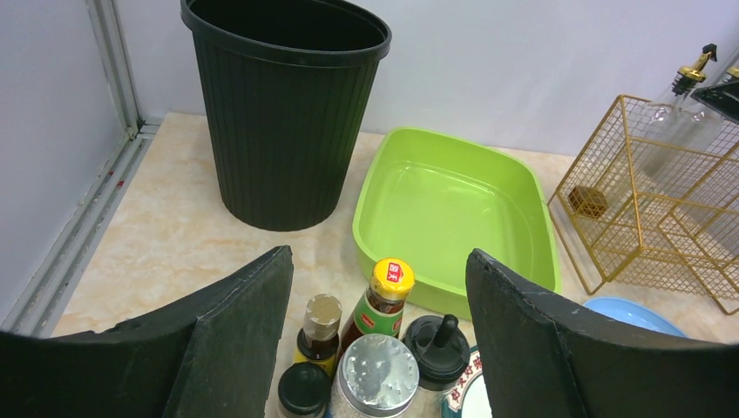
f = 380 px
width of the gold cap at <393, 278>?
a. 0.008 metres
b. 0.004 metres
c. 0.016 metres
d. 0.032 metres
d. 0.032 metres

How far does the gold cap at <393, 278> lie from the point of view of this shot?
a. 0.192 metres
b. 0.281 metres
b. 0.281 metres

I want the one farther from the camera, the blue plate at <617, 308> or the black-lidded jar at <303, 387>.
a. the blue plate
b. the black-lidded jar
a. the blue plate

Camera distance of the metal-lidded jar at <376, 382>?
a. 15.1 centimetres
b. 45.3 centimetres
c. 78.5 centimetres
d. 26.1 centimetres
d. 26.1 centimetres

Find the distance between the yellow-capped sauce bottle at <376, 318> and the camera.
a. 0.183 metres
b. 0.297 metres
b. 0.297 metres

